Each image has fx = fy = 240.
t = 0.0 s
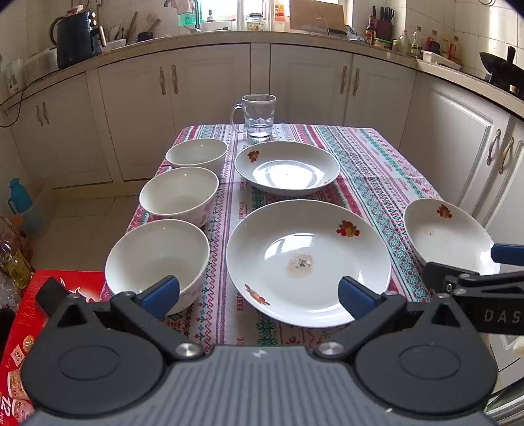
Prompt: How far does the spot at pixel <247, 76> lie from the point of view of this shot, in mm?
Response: 941 millimetres

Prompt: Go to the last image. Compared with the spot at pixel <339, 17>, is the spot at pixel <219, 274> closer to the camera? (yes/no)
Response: yes

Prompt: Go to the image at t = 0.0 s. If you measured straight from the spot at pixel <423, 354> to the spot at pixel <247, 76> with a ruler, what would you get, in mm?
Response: 1122 millimetres

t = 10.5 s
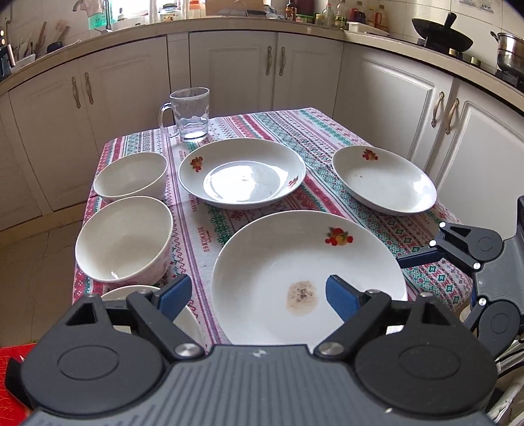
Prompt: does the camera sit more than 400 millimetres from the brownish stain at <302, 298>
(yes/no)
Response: no

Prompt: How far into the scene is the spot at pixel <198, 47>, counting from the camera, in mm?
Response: 767 millimetres

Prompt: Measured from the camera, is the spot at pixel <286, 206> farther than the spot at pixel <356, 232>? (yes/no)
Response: yes

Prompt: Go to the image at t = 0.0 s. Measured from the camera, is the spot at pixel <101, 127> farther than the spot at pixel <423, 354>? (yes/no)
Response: yes

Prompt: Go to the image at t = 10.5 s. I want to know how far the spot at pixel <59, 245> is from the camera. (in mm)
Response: 916 millimetres

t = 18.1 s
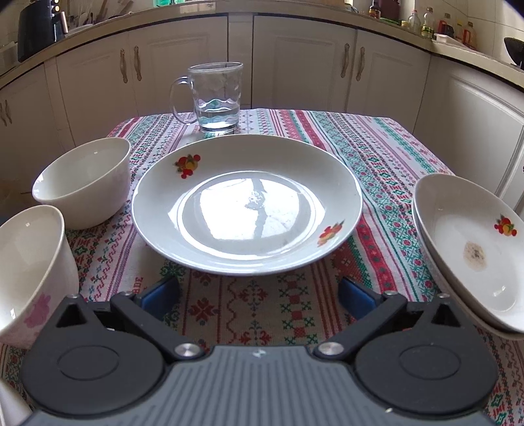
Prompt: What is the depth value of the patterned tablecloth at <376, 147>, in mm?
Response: 318 millimetres

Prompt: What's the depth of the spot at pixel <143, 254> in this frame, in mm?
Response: 170 millimetres

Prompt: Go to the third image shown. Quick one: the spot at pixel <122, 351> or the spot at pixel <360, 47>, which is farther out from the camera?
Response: the spot at pixel <360, 47>

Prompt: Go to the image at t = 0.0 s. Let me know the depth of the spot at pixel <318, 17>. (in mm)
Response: 1042 millimetres

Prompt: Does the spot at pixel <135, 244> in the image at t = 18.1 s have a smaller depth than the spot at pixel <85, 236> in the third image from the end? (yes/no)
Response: yes

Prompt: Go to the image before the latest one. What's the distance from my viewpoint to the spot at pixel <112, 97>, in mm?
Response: 757 millimetres

